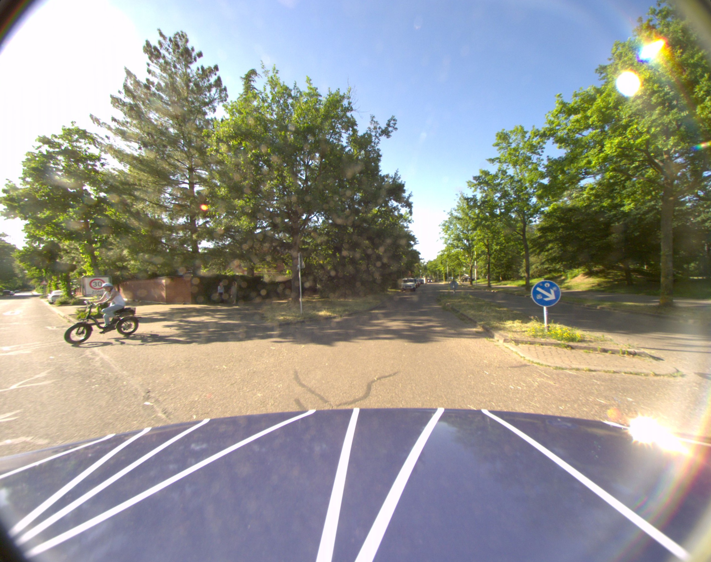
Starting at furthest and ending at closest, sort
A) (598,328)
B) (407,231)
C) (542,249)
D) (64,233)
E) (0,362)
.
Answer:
(407,231) > (542,249) > (64,233) > (598,328) > (0,362)

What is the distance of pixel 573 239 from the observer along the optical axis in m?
20.6

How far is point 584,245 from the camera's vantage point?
804 inches

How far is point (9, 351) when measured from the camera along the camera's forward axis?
6.89m

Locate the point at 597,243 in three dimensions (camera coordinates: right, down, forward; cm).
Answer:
(1768, -297, 1838)

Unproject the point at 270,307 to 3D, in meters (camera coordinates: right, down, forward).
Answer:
(-5.11, 1.41, 14.67)

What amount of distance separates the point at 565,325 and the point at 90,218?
19535 mm

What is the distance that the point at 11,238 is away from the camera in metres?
76.4

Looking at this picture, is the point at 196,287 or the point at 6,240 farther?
the point at 6,240

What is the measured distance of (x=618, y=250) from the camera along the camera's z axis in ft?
62.1

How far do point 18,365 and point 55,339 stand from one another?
371 centimetres

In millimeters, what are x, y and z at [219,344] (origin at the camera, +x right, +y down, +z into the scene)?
(-3909, 1735, 7109)

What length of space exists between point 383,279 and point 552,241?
613 inches

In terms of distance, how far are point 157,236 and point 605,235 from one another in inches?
1207

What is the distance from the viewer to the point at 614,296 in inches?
615

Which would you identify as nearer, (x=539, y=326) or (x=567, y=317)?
(x=539, y=326)

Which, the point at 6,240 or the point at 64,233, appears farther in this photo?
the point at 6,240

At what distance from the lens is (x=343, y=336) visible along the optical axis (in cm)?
755

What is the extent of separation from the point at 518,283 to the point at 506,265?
1439cm

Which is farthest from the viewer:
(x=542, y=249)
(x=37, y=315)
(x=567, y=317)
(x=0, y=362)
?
(x=542, y=249)

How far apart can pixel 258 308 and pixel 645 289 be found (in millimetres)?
26737

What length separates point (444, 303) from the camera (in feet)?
46.4

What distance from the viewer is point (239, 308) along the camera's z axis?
610 inches
